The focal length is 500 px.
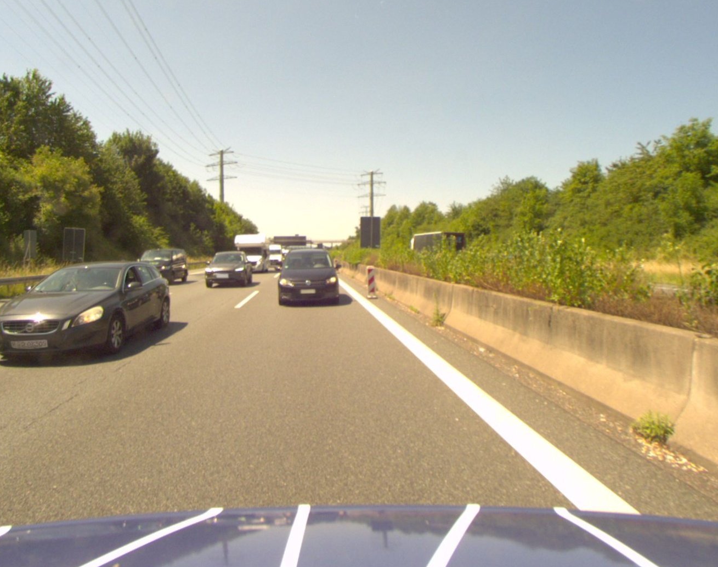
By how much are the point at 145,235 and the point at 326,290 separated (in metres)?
40.3

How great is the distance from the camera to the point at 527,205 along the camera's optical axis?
5859 cm

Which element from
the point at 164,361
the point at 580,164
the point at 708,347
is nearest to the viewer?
the point at 708,347

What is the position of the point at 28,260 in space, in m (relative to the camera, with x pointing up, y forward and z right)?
(1.30, 26.54, -19.01)

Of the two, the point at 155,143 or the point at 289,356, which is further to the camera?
the point at 155,143

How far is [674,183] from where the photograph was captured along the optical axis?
41.4 m

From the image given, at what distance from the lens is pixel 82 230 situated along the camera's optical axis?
2914 cm

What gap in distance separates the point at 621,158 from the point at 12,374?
224 feet

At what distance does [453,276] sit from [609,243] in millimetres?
36992

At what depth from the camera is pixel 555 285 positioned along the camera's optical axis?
237 inches

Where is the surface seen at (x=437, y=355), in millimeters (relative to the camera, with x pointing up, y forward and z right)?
(-1098, 8024, 1153)

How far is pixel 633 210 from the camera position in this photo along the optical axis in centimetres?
4402

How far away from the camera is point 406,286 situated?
14259mm

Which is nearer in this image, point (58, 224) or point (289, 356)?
point (289, 356)

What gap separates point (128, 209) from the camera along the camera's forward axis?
47335 millimetres

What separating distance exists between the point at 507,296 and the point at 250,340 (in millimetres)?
4699

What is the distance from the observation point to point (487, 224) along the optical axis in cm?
7676

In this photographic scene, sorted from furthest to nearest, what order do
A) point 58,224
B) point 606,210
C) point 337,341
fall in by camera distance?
1. point 606,210
2. point 58,224
3. point 337,341

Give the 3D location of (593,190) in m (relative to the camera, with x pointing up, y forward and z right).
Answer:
(9.66, 53.52, 23.41)

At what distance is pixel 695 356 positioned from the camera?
431 cm

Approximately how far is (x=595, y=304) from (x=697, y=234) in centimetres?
3605

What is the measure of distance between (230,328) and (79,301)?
3699 millimetres

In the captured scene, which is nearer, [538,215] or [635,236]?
[635,236]
